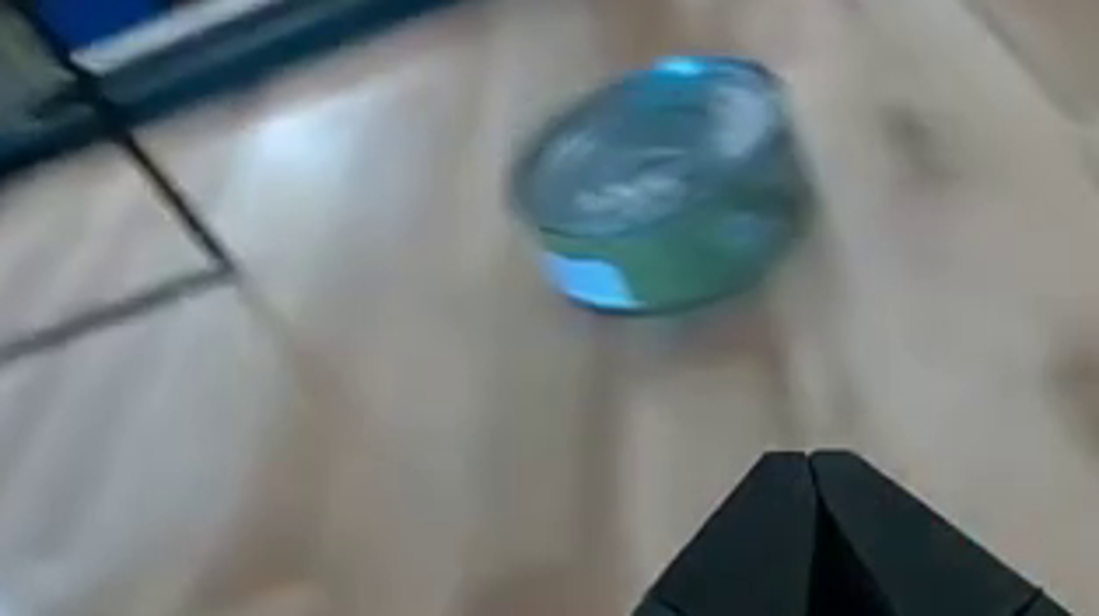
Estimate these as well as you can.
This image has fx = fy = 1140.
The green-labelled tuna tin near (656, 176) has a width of 7.3 centimetres.
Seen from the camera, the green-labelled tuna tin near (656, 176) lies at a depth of 31.6 centimetres.
